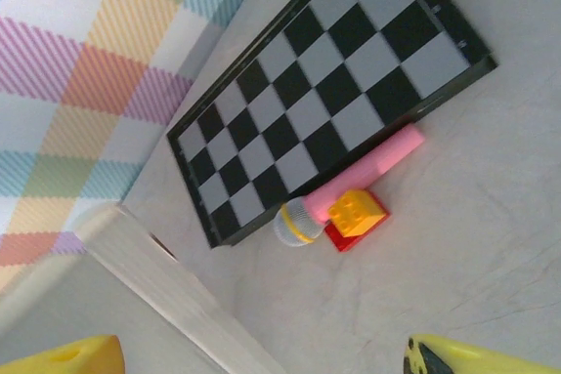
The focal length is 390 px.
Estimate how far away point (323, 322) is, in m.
0.437
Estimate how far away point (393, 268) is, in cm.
38.7
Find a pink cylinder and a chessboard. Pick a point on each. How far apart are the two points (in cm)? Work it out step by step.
Pink cylinder: at (362, 174), depth ≈ 37.7 cm
Chessboard: at (366, 52), depth ≈ 36.0 cm
Gap across the image ≈ 11.4 cm
Depth gap = 37.7 − 36.0 = 1.7 cm
Total distance = √(gap across the image² + depth gap²) = √(11.4² + 1.7²) = 11.5 cm
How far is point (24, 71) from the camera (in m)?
0.432
